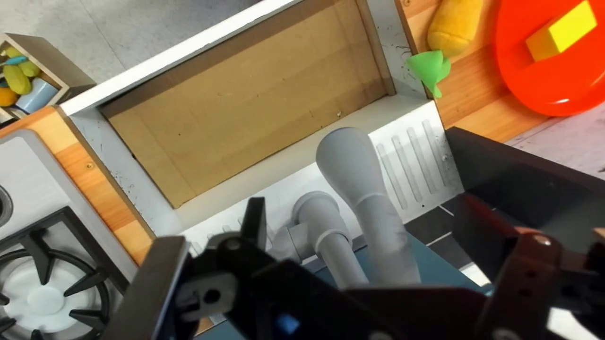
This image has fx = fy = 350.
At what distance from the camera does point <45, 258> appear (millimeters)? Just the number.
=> 308
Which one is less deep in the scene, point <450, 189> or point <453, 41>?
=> point <453, 41>
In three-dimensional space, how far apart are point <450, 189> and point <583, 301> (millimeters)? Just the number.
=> 287
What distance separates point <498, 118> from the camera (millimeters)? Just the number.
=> 375
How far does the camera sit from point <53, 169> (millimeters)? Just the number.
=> 306
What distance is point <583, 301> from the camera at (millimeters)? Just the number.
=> 113
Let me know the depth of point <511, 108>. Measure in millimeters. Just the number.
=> 372
